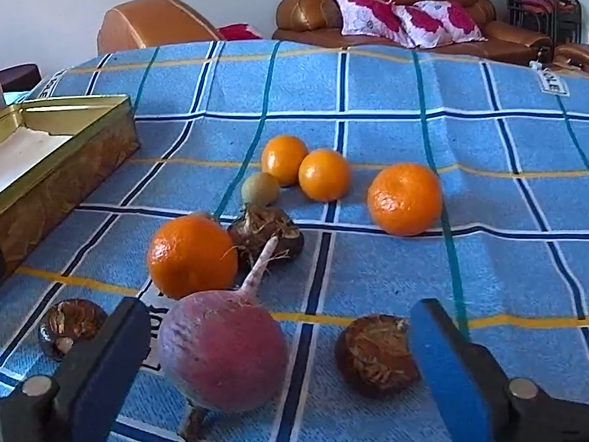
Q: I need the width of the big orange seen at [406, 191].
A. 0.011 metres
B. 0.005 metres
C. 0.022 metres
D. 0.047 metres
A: D. 0.047 metres
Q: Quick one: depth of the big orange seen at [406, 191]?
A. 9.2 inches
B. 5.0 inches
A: A. 9.2 inches
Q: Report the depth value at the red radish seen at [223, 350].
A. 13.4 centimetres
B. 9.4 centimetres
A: A. 13.4 centimetres
